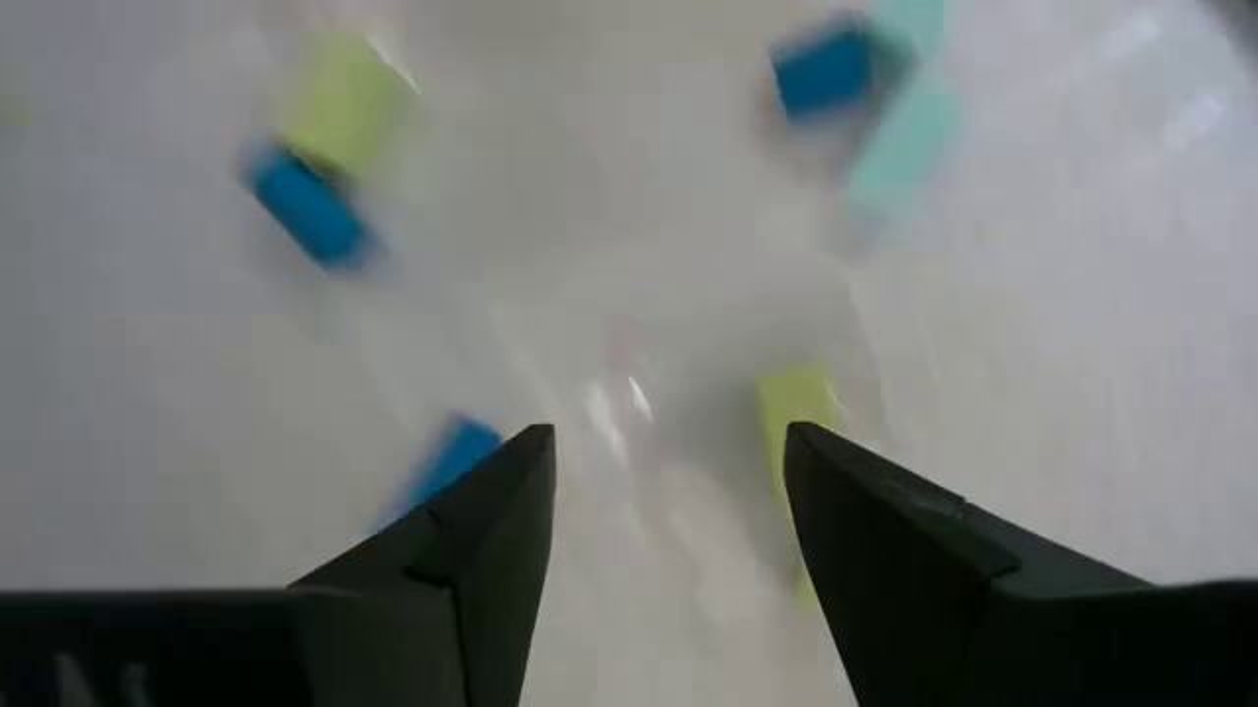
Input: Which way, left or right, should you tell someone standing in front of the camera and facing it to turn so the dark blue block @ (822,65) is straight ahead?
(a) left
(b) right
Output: (a)
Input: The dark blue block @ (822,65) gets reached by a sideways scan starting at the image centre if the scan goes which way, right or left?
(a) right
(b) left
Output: (a)
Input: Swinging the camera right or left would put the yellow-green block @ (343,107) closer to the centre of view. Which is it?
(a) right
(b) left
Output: (b)
